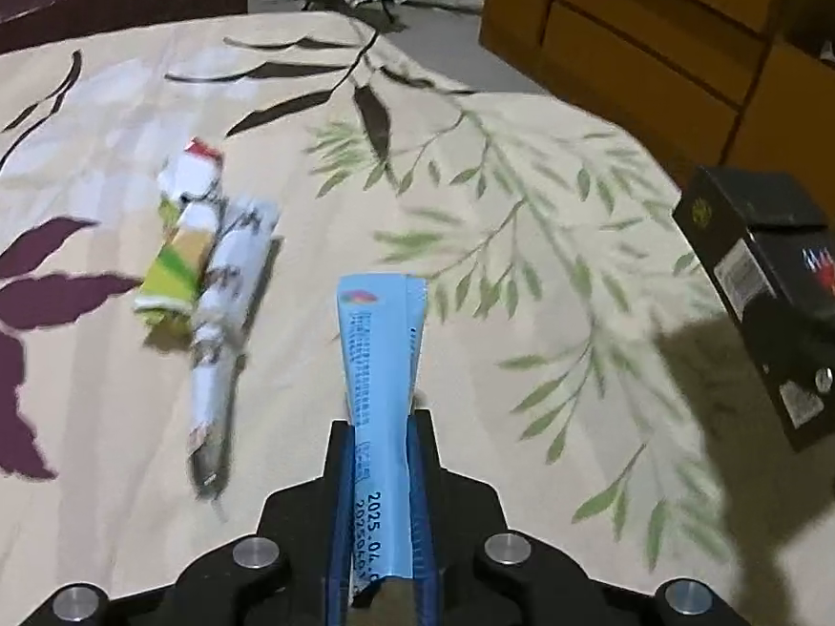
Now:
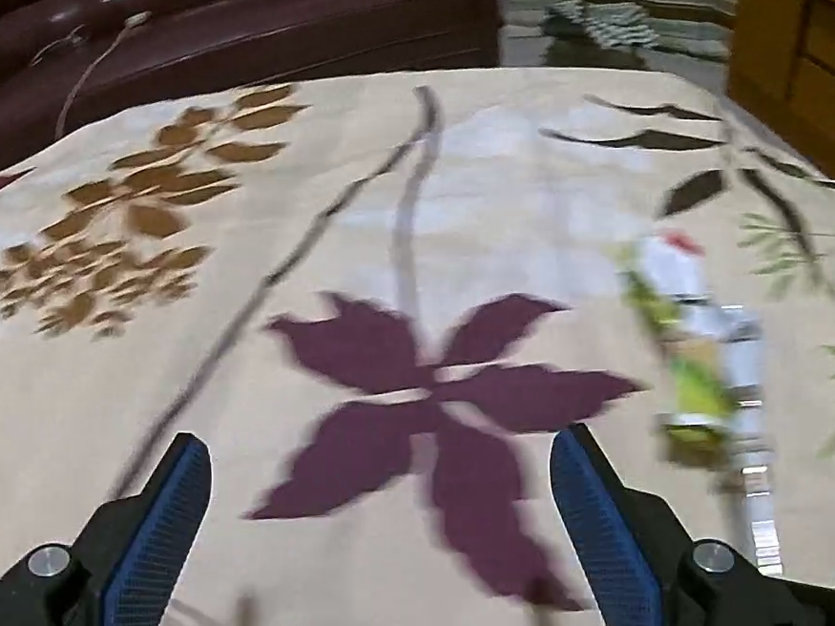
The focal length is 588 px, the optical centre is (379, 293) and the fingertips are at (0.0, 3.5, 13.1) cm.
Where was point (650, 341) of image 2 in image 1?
[163, 243]
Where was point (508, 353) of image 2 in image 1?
[37, 267]
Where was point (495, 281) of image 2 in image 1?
[46, 208]
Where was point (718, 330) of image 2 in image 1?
[207, 222]
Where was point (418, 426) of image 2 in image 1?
out of view
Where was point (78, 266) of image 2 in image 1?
out of view
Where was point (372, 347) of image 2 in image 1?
out of view
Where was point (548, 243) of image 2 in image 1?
[100, 170]
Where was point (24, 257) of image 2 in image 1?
out of view
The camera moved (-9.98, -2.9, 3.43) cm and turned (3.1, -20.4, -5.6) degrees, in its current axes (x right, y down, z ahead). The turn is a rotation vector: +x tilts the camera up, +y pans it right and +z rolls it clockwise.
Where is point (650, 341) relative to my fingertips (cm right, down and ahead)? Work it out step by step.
Match in image 1: (163, 243)
Lens distortion: too large to triangulate
Depth by eye ≈ 19.8 cm
Right of the camera ≈ 9.9 cm
Down from the camera ≈ 1.8 cm
Offset = (right, down, depth) − fingertips = (9.9, 1.8, 19.8) − (0.0, 3.5, 13.1) = (9.9, -1.7, 6.7) cm
Would the fingertips close on that exact spot? no
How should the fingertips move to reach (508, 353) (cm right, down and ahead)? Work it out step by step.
Match in image 1: (37, 267)
Lens distortion: too large to triangulate
Depth by eye ≈ 20.3 cm
Right of the camera = (x − centre x) × depth / focal length = (508 − 379) × 20.3 / 588 = 4.5 cm
Down from the camera = (y − centre y) × depth / focal length = (353 − 293) × 20.3 / 588 = 2.1 cm
Offset = (right, down, depth) − fingertips = (4.5, 2.1, 20.3) − (0.0, 3.5, 13.1) = (4.5, -1.4, 7.2) cm
Would the fingertips close on that exact spot? no
